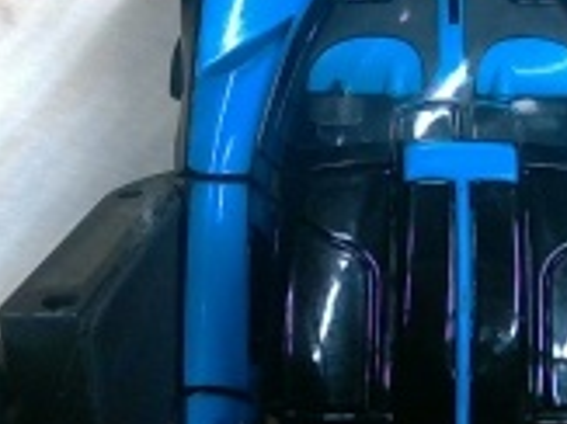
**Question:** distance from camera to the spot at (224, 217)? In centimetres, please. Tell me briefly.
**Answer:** The depth is 8.1 cm.

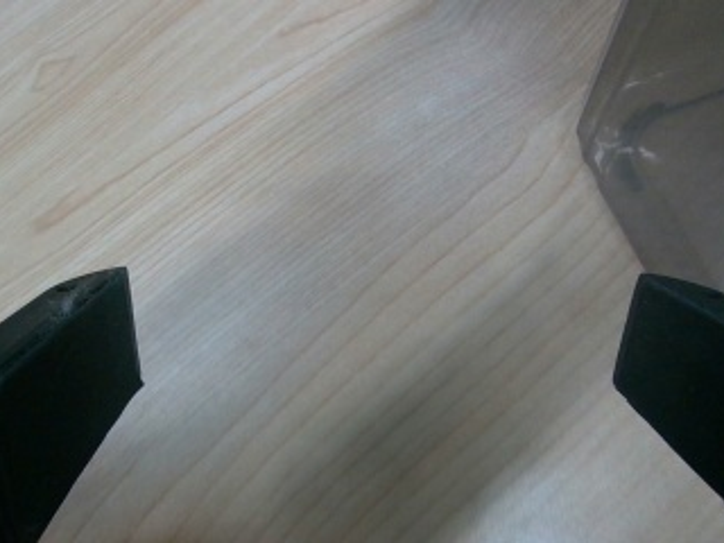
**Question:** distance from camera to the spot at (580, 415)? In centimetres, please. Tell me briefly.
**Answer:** The depth is 14.3 cm.

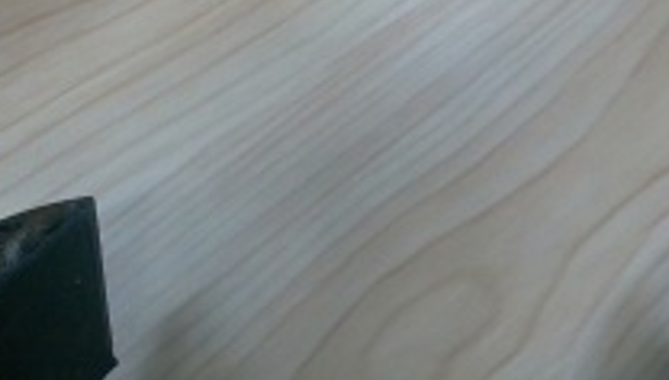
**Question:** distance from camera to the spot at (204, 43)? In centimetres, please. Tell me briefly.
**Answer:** The depth is 12.8 cm.

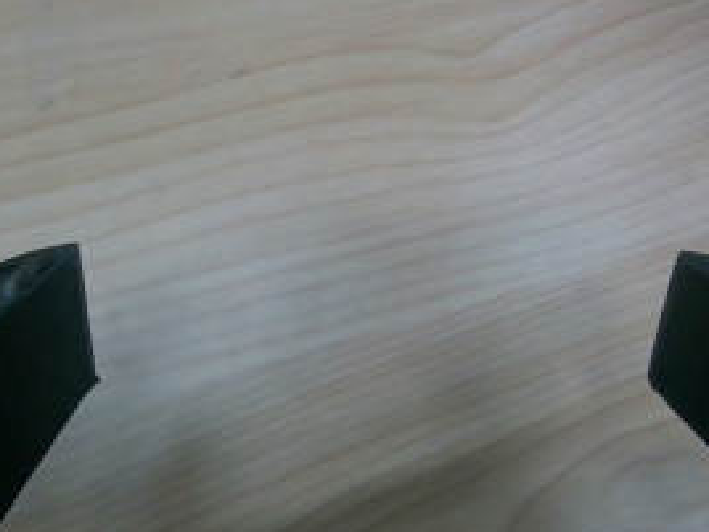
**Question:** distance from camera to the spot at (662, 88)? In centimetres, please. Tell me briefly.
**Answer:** The depth is 16.6 cm.

